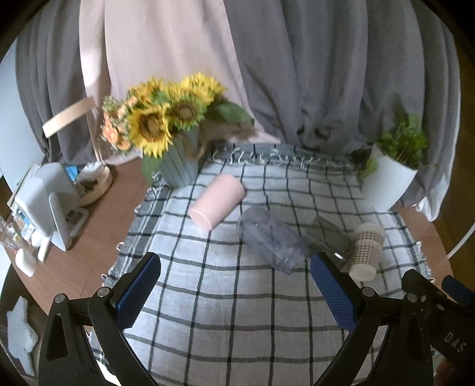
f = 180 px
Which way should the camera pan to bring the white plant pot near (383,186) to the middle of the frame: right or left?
right

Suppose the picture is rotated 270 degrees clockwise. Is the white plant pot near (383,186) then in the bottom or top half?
top

